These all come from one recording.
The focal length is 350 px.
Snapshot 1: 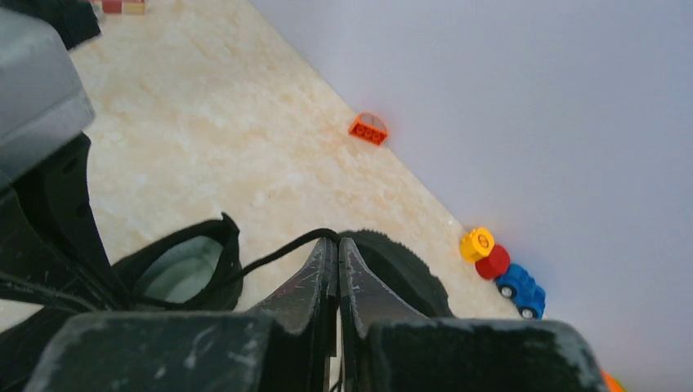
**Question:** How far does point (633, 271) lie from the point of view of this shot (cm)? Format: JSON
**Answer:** {"result_cm": 50.8}

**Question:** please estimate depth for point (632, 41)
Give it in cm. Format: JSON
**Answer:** {"result_cm": 40.0}

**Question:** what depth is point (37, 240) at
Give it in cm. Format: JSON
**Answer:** {"result_cm": 13.3}

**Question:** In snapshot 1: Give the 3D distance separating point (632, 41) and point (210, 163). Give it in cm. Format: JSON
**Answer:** {"result_cm": 52.0}

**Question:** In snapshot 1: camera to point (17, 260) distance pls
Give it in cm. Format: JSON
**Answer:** {"result_cm": 12.9}

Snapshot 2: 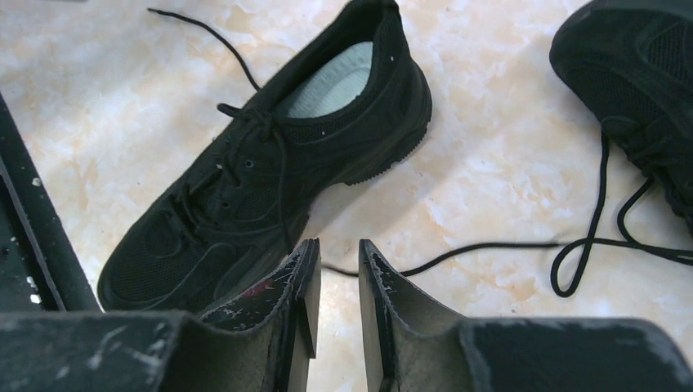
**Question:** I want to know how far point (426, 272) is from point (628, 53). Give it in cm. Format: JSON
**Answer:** {"result_cm": 18.1}

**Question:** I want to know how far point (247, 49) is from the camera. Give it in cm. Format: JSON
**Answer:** {"result_cm": 33.9}

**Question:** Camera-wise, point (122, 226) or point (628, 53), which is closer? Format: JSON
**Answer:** {"result": "point (628, 53)"}

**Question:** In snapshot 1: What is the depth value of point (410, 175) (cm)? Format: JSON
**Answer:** {"result_cm": 64.3}

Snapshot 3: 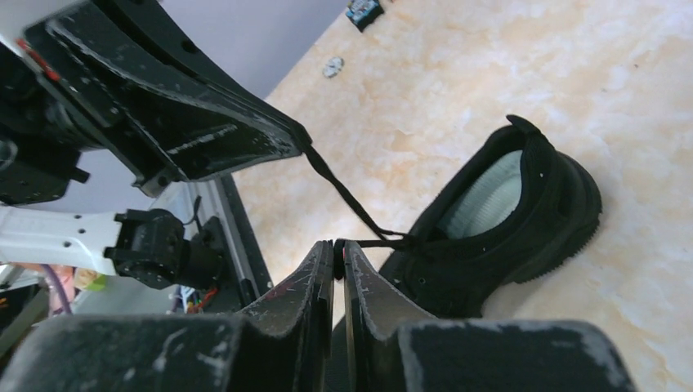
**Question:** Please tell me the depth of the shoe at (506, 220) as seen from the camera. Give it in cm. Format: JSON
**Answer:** {"result_cm": 22.9}

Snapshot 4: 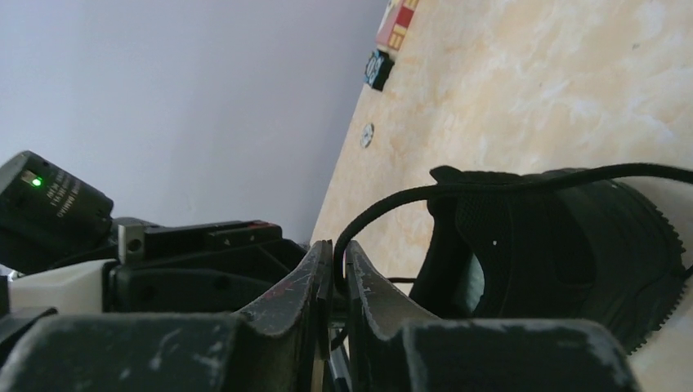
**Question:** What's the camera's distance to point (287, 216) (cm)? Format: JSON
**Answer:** {"result_cm": 75.3}

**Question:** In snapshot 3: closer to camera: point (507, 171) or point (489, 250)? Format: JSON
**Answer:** {"result": "point (489, 250)"}

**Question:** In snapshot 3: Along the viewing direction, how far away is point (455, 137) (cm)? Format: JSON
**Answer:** {"result_cm": 38.4}

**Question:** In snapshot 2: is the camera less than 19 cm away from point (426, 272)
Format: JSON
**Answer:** {"result": false}

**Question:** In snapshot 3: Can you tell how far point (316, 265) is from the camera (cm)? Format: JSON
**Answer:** {"result_cm": 11.0}

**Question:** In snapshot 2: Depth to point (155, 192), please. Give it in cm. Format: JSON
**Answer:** {"result_cm": 31.2}

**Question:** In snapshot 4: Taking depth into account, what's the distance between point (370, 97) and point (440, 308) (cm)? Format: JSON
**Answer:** {"result_cm": 43.3}

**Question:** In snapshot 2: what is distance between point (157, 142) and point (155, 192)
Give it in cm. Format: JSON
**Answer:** {"result_cm": 4.9}

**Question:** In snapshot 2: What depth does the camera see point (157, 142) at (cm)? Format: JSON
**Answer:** {"result_cm": 32.6}

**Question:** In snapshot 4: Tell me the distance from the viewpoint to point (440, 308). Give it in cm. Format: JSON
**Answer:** {"result_cm": 22.4}

